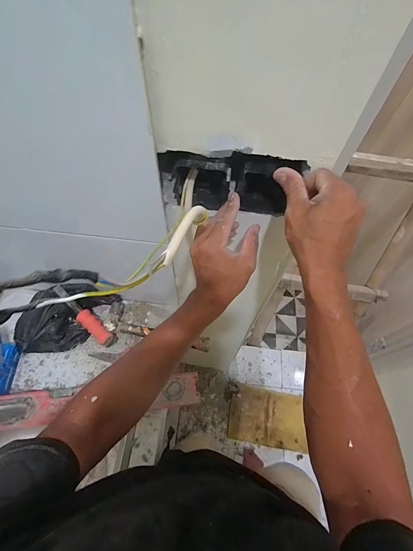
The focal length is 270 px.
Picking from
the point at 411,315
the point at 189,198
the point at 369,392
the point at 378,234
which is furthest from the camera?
the point at 378,234

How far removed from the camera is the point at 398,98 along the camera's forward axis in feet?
4.149

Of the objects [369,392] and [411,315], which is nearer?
[369,392]

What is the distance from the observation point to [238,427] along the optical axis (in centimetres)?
132.9

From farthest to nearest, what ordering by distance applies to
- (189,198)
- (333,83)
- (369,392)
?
1. (189,198)
2. (369,392)
3. (333,83)

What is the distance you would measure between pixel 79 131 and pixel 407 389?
1.418 metres

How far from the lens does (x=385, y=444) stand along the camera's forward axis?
0.271 m

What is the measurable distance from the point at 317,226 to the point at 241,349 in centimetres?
130.0

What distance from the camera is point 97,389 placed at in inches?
13.72

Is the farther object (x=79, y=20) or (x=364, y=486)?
(x=79, y=20)

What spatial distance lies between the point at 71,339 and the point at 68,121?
51.5 centimetres

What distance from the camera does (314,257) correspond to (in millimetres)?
293

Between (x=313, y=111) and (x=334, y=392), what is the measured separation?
28.5 centimetres

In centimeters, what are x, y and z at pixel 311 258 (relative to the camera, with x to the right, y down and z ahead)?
(11.3, -1.9, 29.4)

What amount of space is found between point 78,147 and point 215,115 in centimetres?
55.1

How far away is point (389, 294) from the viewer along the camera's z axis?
1.187m

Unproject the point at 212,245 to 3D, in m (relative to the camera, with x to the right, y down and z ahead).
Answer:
(0.008, -0.036, 0.333)

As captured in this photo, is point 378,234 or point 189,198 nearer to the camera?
point 189,198

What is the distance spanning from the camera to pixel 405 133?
1139mm

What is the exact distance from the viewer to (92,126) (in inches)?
27.01

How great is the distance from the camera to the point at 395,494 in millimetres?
254

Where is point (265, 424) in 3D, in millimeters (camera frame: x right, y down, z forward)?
(286, 718, 1317)

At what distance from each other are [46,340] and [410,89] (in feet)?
5.584
